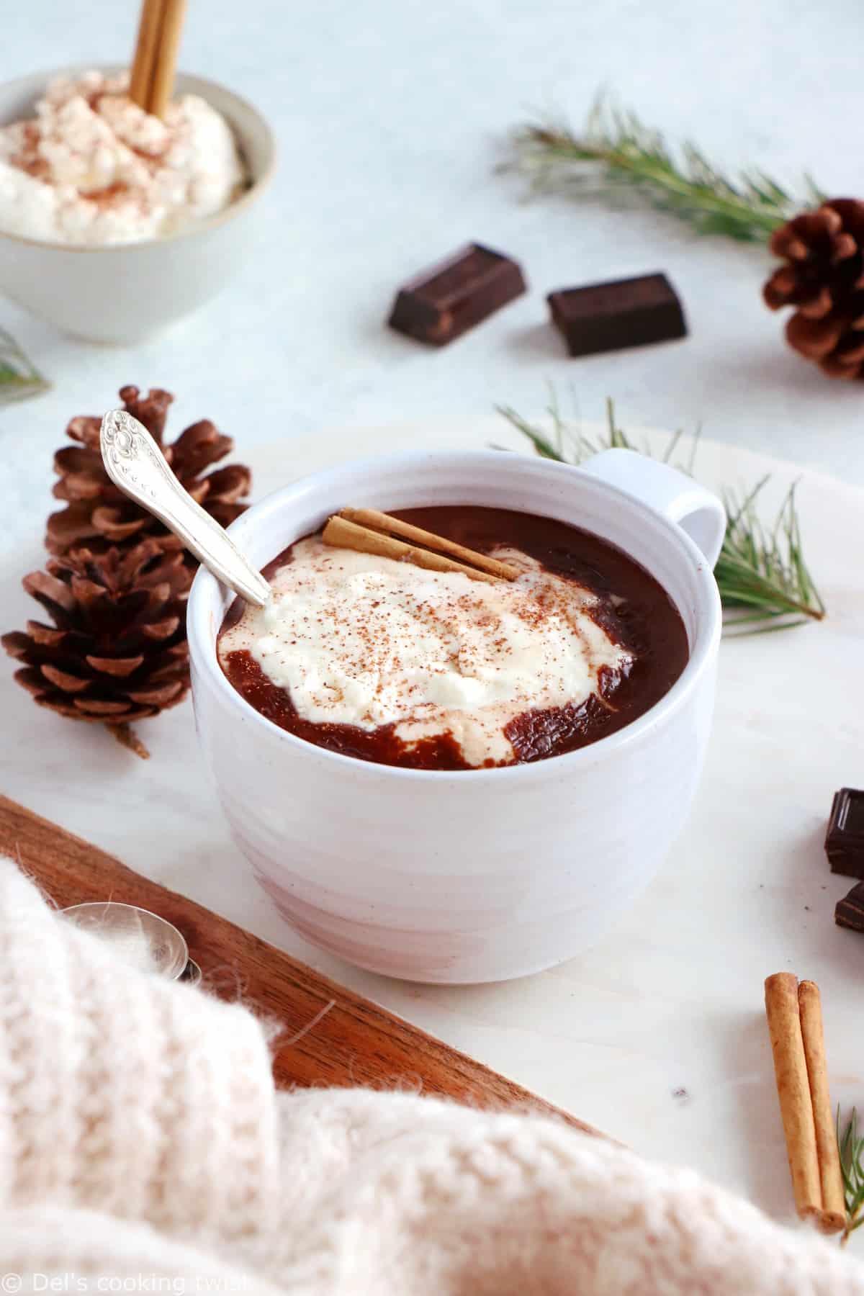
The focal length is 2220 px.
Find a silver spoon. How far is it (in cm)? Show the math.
Pixel: (173, 503)
Endpoints: (103, 420), (263, 604)
Apparent size = √((263 − 103)² + (604 − 420)²) = 244 px
Actual size ≈ 4.9 cm
Depth = focal length × actual size ÷ apparent size = 2220 × 4.9 ÷ 244 = 44.6 cm
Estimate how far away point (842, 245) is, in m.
0.654
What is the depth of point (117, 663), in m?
0.493
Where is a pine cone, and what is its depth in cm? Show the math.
Pixel: (113, 507)
Endpoints: (51, 515), (230, 453)
Apparent size = √((230 − 51)² + (515 − 453)²) = 189 px
Actual size ≈ 4.6 cm
Depth = focal length × actual size ÷ apparent size = 2220 × 4.6 ÷ 189 = 54.0 cm
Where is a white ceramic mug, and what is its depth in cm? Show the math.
Pixel: (468, 823)
Endpoints: (332, 952), (658, 466)
Apparent size = √((658 − 332)² + (952 − 466)²) = 585 px
Actual size ≈ 11.1 cm
Depth = focal length × actual size ÷ apparent size = 2220 × 11.1 ÷ 585 = 42.1 cm
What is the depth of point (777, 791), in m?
0.491
